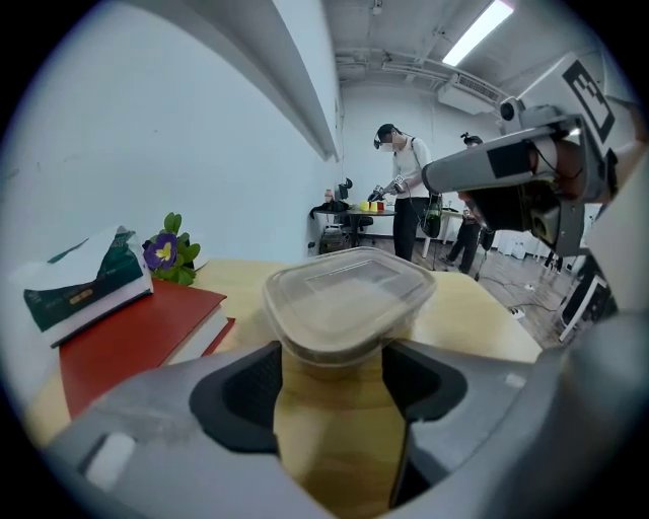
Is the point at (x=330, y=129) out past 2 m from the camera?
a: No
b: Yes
a
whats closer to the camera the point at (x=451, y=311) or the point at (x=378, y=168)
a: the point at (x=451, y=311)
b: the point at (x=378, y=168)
a
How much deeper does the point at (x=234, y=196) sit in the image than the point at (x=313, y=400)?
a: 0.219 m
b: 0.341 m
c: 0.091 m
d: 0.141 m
b
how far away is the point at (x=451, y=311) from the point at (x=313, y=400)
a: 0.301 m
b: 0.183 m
b
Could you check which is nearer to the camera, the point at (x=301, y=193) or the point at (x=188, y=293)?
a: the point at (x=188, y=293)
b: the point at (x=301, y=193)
a
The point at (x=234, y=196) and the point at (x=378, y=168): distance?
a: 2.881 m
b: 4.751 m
a
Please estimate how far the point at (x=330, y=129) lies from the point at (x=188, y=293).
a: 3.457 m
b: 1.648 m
b
